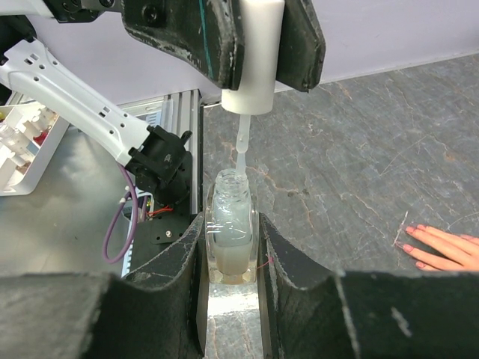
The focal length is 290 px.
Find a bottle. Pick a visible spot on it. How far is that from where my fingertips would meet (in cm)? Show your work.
Where the fingertips would meet: at (234, 221), depth ≈ 14.9 cm
Bottle: at (232, 216), depth ≈ 11.1 cm
Forward = object depth - fingertip depth = 11.1 - 14.9 = -3.8 cm
Right of the fingertips ≈ 0.0 cm
Down from the fingertips ≈ -0.7 cm
Total distance = sqrt(forward^2 + right^2 + down^2) = sqrt((-3.8)^2 + 0.0^2 + (-0.7)^2) = 3.9 cm
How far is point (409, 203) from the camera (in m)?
0.46
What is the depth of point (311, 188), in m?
0.51
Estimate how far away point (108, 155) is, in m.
0.65
